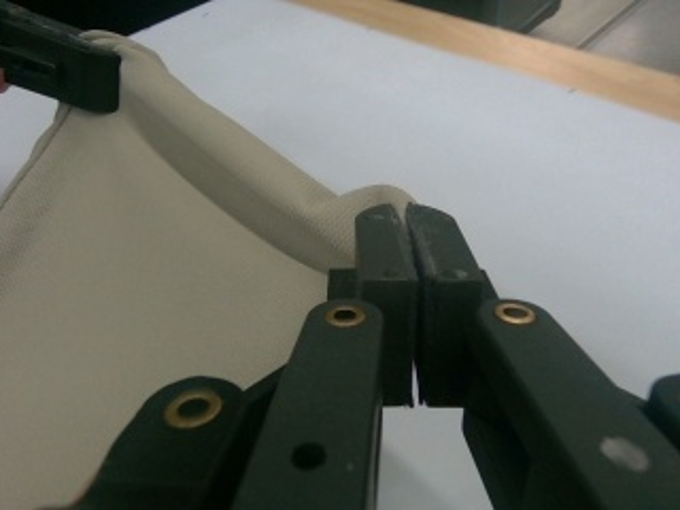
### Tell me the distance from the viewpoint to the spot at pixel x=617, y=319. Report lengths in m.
0.20 m

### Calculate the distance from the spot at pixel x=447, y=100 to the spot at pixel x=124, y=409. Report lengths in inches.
11 in

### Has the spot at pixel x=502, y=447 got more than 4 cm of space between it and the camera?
yes

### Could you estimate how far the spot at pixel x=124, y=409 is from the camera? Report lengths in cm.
19 cm

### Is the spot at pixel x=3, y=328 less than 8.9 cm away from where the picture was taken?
no

